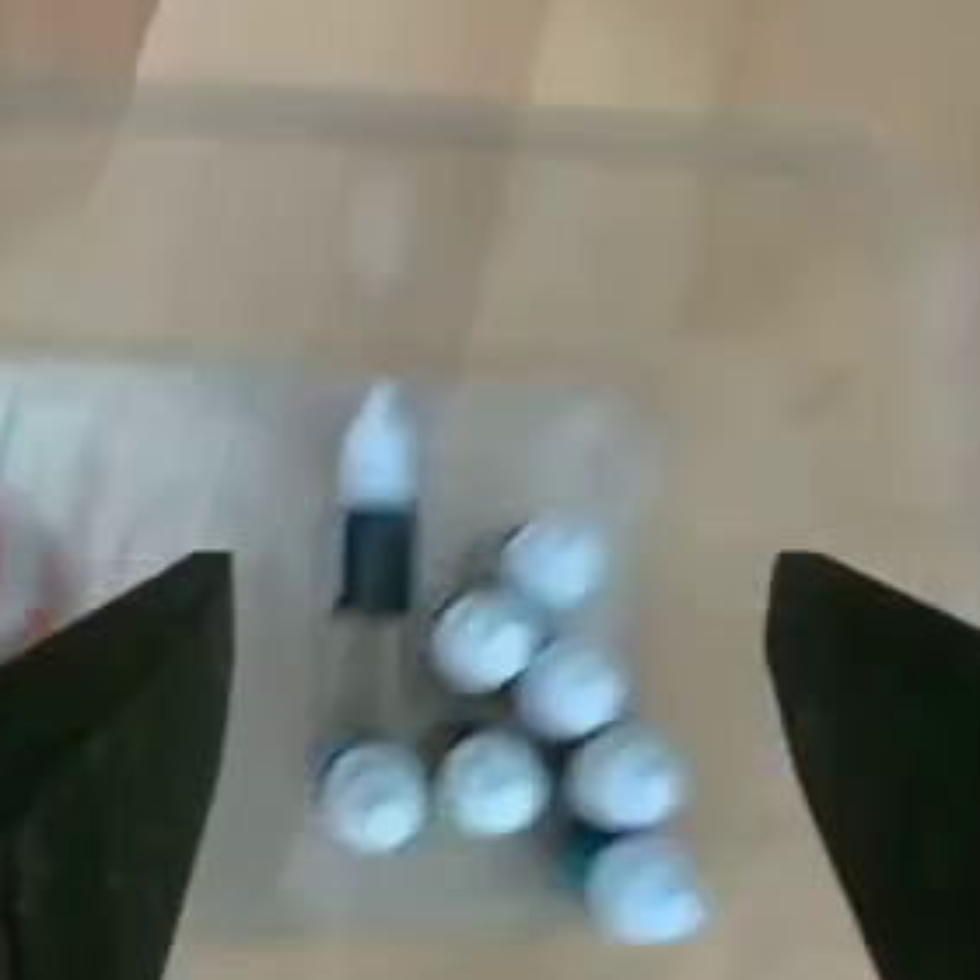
[request] how wide would u say the white cap seen at x=621, y=778 is
Answer in cm. A rough figure will do. Don't use digits.
[reply] Two centimetres
[request] Tell me the distance from the viewpoint to the white cap seen at x=621, y=778. Answer in cm. A rough figure will do. Don't use digits.
[reply] Twenty-one centimetres
